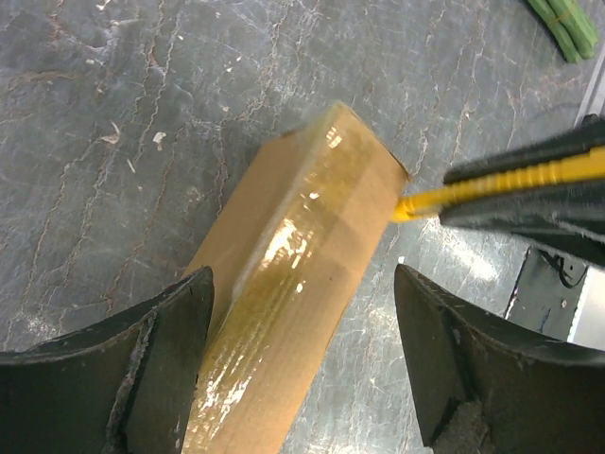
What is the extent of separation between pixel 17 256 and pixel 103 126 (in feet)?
0.26

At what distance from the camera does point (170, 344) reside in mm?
102

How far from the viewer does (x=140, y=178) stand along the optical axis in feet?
0.69

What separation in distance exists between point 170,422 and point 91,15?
21.1 cm

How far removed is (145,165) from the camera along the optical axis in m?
0.21

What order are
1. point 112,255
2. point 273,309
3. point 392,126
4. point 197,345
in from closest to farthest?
point 197,345 < point 273,309 < point 112,255 < point 392,126

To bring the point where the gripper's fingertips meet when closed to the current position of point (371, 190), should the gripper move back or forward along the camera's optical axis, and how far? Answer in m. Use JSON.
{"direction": "forward", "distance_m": 0.023}

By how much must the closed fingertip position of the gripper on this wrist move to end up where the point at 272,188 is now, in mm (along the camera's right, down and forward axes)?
(-14, -38, 22)

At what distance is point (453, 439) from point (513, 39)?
427mm

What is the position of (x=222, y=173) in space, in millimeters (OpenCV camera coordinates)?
(-54, -34, 234)

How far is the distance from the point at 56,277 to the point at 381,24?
0.29 m

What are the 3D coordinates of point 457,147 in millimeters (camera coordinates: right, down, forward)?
(137, -75, 341)

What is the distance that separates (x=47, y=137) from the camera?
19.0 cm

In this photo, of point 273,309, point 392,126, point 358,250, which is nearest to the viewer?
point 273,309

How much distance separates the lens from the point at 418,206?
180mm

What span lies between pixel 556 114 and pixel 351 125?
38.3 cm

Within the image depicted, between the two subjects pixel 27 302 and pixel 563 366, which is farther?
pixel 27 302

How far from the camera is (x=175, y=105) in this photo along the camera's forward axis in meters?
0.22

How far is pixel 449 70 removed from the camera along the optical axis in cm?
33.7

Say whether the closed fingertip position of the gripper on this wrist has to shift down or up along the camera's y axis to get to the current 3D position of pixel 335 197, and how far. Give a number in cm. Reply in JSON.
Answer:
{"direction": "up", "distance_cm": 3.3}

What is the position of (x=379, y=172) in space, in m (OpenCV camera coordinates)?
(0.033, -0.026, 0.174)

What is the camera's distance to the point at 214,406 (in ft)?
0.44

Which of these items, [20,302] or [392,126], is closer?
[20,302]

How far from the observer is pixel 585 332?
1.474ft

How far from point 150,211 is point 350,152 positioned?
123mm

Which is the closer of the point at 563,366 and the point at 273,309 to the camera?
the point at 563,366

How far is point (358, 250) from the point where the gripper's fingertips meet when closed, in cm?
3.4
